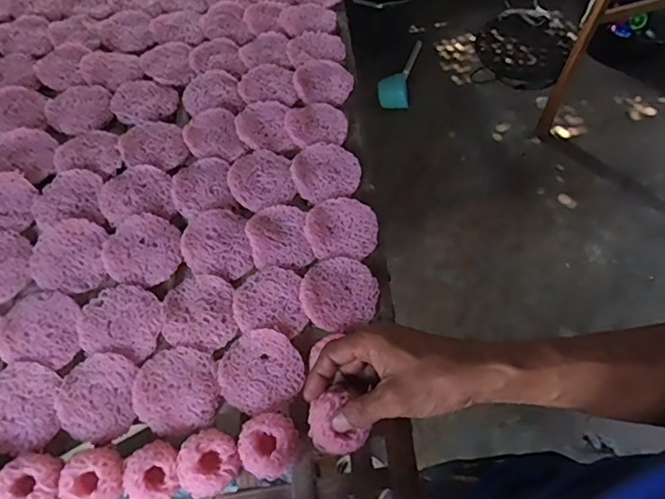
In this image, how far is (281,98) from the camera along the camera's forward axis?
2.170 ft

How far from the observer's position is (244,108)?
653mm

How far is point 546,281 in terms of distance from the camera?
1.509 m

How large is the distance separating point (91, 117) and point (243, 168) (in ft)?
0.652

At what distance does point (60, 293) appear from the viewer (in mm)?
522

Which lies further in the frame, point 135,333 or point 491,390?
point 135,333

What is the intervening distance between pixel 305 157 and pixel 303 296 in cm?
17.4

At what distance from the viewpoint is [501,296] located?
4.843 ft

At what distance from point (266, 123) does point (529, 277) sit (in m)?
1.096

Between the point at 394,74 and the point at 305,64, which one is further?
the point at 394,74

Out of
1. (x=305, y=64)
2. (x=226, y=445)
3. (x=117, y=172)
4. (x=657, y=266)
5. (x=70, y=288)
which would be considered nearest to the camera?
(x=226, y=445)

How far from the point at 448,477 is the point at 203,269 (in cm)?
38.3

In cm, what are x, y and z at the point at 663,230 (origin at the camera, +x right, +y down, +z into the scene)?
(96.0, -5.6, 157.8)

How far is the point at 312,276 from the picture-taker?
0.545 metres

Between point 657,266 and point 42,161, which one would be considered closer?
point 42,161

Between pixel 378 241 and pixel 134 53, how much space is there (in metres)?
0.421

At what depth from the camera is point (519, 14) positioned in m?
1.991

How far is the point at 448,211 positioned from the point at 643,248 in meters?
0.554

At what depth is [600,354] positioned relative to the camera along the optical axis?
381mm

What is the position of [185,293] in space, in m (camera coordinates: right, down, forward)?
(-0.145, 0.043, 0.528)

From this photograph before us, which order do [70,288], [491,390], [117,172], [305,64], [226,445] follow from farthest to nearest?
[305,64] > [117,172] > [70,288] > [226,445] > [491,390]

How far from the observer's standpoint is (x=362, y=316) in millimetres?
533

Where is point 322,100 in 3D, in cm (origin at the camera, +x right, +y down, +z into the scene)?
(-1.3, -18.5, 66.9)
